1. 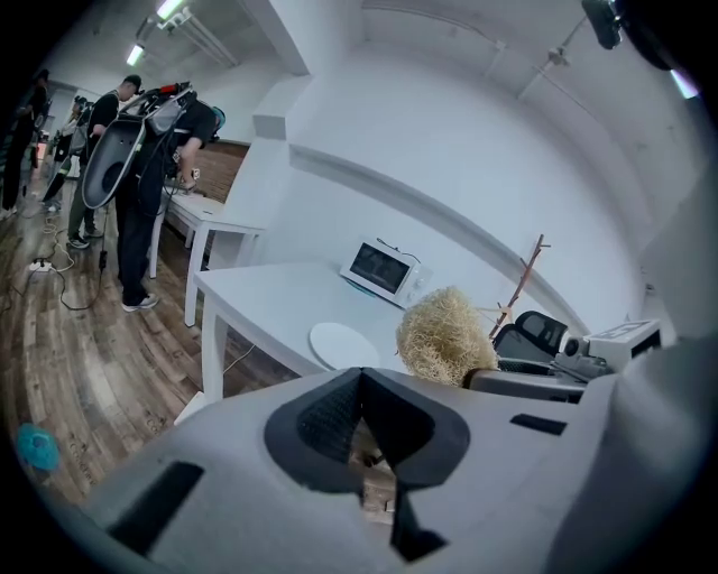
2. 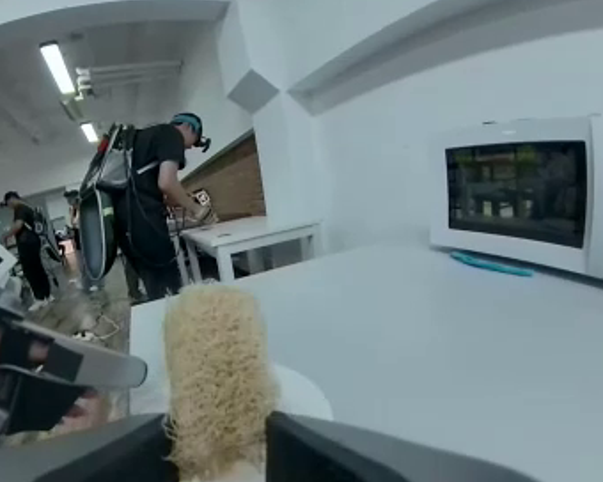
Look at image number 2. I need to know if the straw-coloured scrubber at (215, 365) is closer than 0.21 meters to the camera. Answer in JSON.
{"estimate": true}

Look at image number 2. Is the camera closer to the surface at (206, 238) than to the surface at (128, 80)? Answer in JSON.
{"estimate": true}

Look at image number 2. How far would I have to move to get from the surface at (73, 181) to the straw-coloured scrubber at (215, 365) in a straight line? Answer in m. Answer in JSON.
{"estimate_m": 6.08}

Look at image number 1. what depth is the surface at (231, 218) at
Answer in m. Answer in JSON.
{"estimate_m": 0.95}

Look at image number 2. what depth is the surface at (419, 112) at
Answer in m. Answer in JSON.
{"estimate_m": 1.06}

